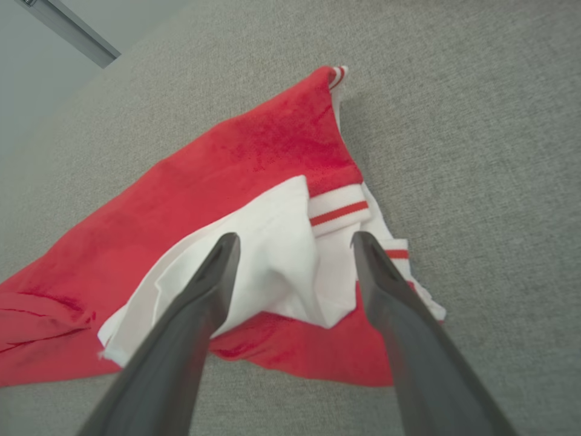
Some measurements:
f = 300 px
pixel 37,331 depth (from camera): 0.217m
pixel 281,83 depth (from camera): 0.185m
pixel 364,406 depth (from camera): 0.132m
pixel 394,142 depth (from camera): 0.146m
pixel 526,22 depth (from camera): 0.128m
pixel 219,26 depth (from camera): 0.236m
